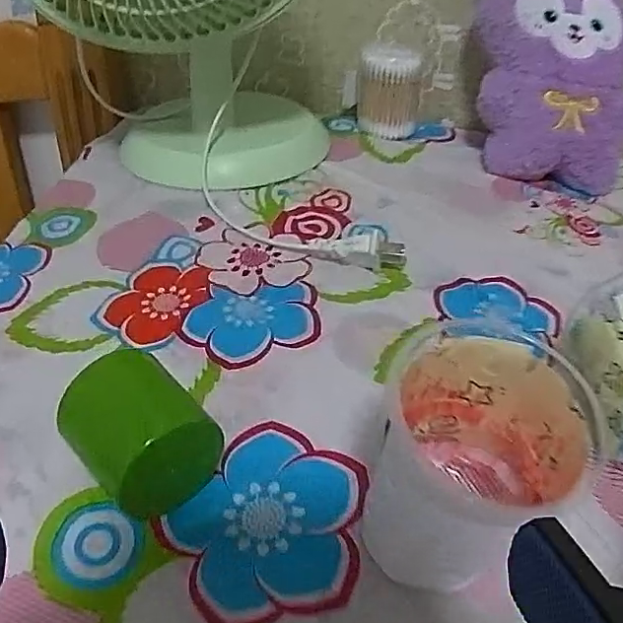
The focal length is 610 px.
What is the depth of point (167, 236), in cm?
38.8
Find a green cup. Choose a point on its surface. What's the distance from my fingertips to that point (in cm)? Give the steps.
Where the fingertips would meet: at (251, 498), depth ≈ 13.1 cm
Green cup: at (150, 446), depth ≈ 20.7 cm
Ahead = object depth - fingertip depth = 20.7 - 13.1 = 7.6 cm
Right of the fingertips ≈ -3.5 cm
Down from the fingertips ≈ 0.2 cm
Total distance = sqrt(ahead^2 + right^2 + down^2) = sqrt(7.6^2 + (-3.5)^2 + 0.2^2) = 8.4 cm
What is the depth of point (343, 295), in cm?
33.8
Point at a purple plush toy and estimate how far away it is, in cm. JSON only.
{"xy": [555, 28], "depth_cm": 37.8}
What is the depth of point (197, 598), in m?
0.21
